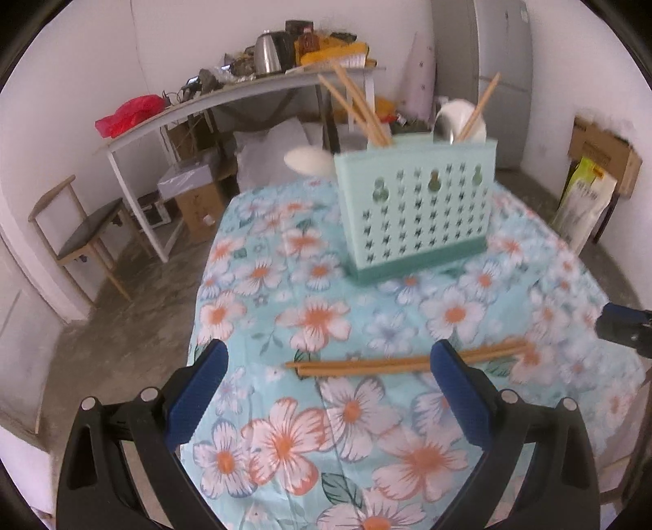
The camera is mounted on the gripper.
Estimate the camera's range to the spot at x=188, y=238. Use cm.
126.7
Is the distance from the camera to the spot at x=426, y=144 smaller than the distance from the camera to the spot at x=453, y=279? (Y/N)
Y
Using depth, how far is the spot at x=297, y=453 from the spot at x=468, y=403? Use cm.
13.6
